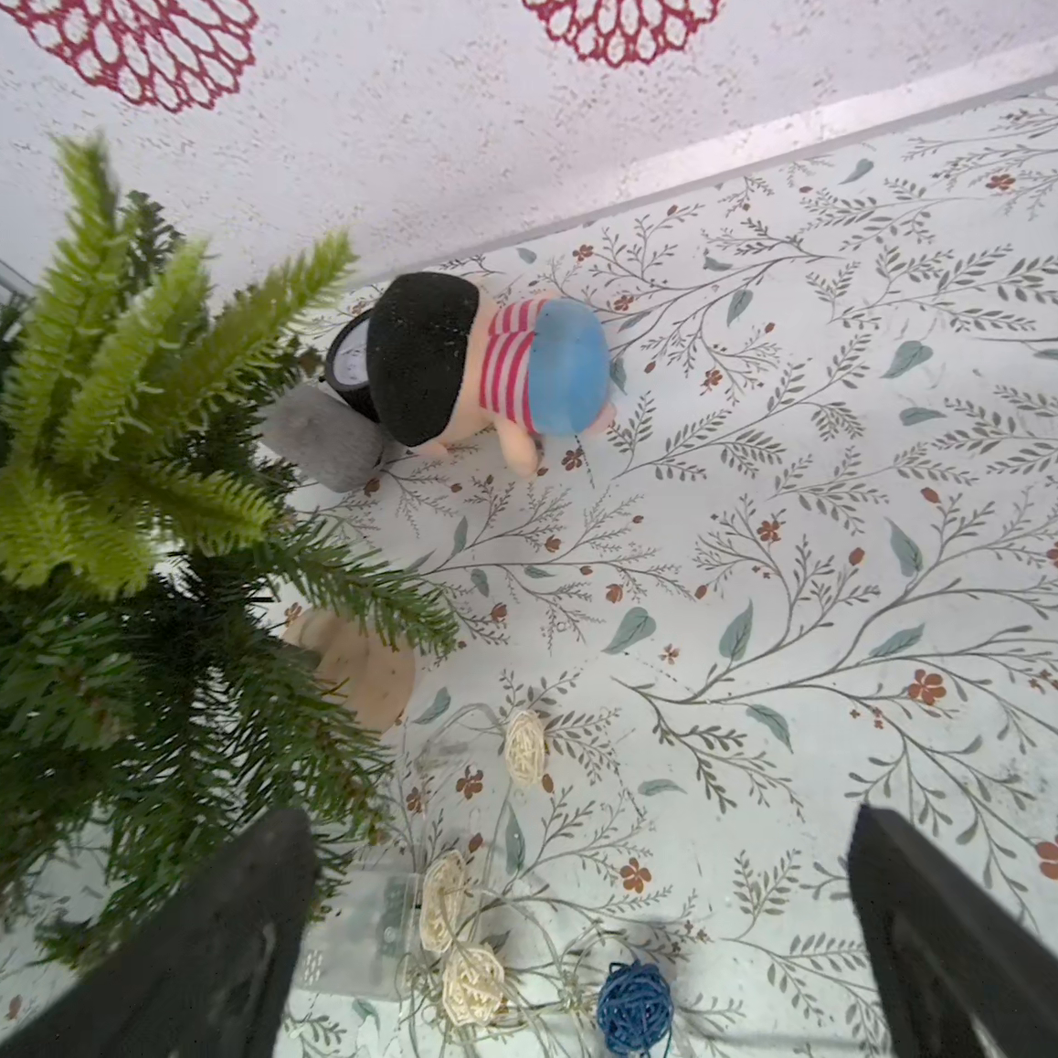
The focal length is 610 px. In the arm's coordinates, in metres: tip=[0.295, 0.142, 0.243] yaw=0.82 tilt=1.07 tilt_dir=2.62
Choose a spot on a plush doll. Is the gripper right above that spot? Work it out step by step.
Plush doll: pixel (470, 366)
Going straight down, the gripper lands at: (780, 891)
Offset right in the image ≈ -0.147 m
Offset up in the image ≈ 0.277 m
Image right, in the arm's axes = (cos(yaw), sin(yaw)) = (cos(0.82), sin(0.82)) = (0.682, 0.731)
Image up, in the arm's axes = (-sin(yaw), cos(yaw)) = (-0.731, 0.682)
Move = offset right × image right + offset up × image up = -0.147 × (0.682, 0.731) + 0.277 × (-0.731, 0.682) = (-0.303, 0.081) m
New position = tip + move = (0.295, 0.142) + (-0.303, 0.081) = (-0.008, 0.223) m
Distance to move = √((-0.303)² + 0.081²) = 0.314 m
Lined up (within 0.02 m)? 0.314 ≥ 0.02, so no
